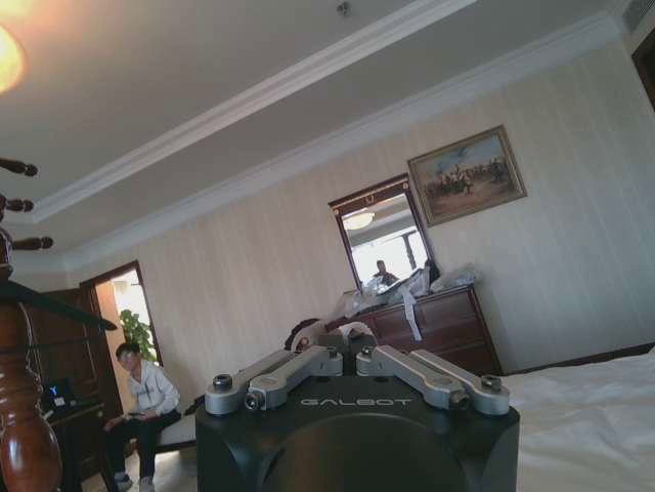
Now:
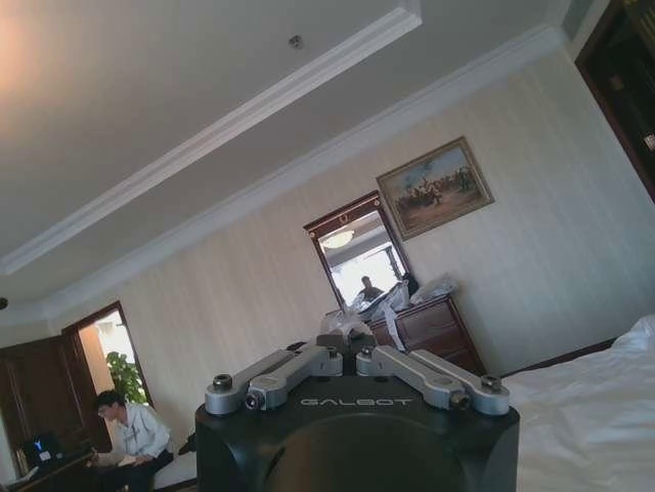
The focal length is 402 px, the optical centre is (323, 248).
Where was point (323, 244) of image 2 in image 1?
[345, 223]
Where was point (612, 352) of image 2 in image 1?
[650, 357]
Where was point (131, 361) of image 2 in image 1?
[145, 320]
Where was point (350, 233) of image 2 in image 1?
[371, 215]
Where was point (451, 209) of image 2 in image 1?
[481, 199]
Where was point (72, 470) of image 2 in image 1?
[84, 418]
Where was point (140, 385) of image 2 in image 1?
[151, 345]
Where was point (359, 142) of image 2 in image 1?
[393, 122]
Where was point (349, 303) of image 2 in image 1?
[366, 285]
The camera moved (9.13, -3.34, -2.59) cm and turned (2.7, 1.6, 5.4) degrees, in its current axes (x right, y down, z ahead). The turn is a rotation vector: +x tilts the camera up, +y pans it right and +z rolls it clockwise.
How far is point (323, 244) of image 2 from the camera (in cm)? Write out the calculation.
In image 1: (345, 223)
Lens distortion: small
With the camera's turn undone = (345, 223) rotated by (-2.7, -1.6, -5.4) degrees = (332, 241)
Shift in x = 332 - 323 = 9 px, too small to triangulate
Estimated depth ≈ 369.0 cm
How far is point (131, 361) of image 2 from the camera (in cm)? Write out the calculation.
In image 1: (145, 320)
Lens distortion: small
With the camera's turn undone = (145, 320) rotated by (-2.7, -1.6, -5.4) degrees = (138, 358)
Shift in x = 138 - 131 = 7 px, too small to triangulate
Estimated depth ≈ 458.9 cm
